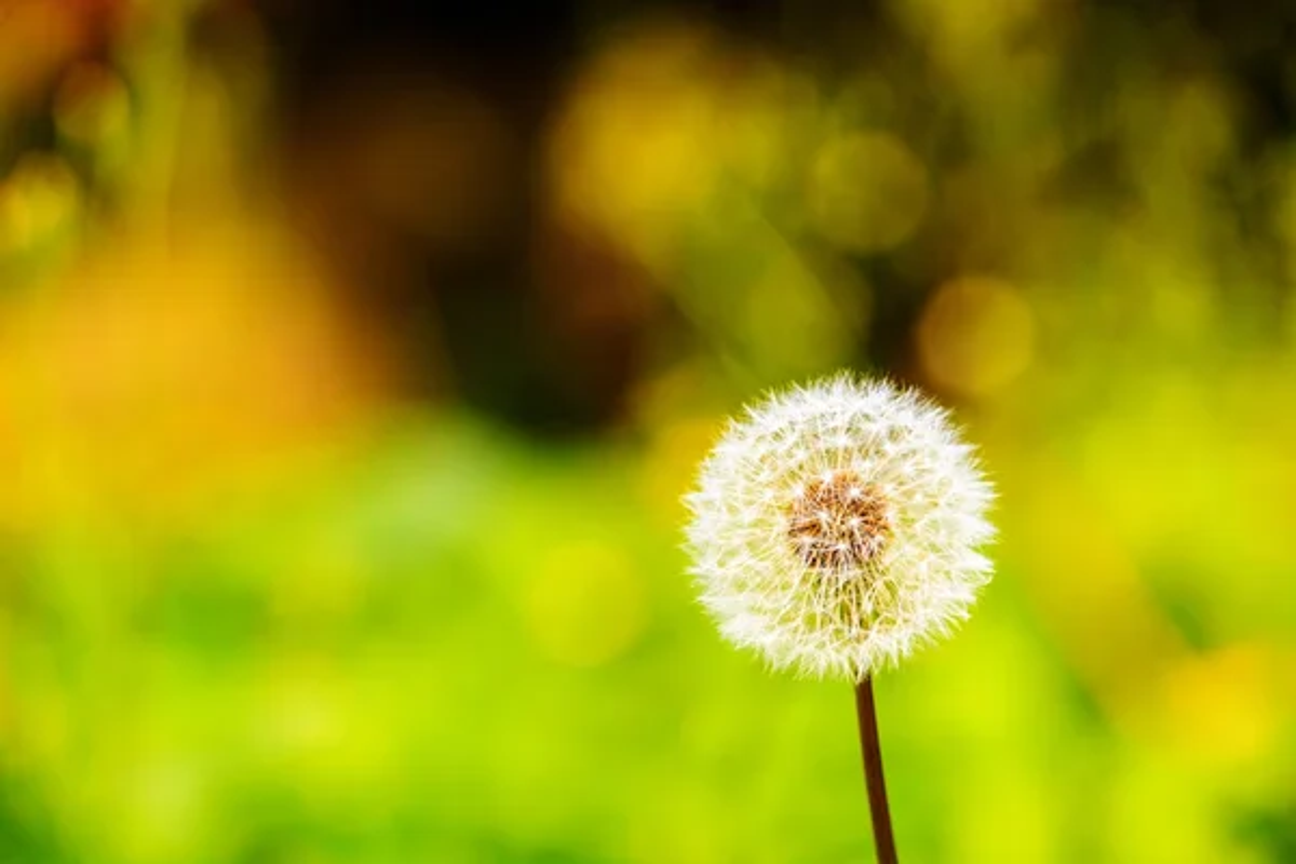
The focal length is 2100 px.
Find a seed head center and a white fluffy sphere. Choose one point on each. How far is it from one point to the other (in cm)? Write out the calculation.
Seed head center: pixel (839, 521), depth ≈ 30.0 cm
White fluffy sphere: pixel (839, 528), depth ≈ 29.9 cm
Difference in the image plane ≈ 0.1 cm
Depth difference = 30.0 - 29.9 = 0.1 cm
Distance = sqrt(difference in the image plane^2 + depth difference^2) = sqrt(0.1^2 + 0.1^2) = 0.1 cm
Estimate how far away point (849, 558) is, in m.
0.295
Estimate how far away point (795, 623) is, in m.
0.295
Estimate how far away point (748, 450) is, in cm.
32.3
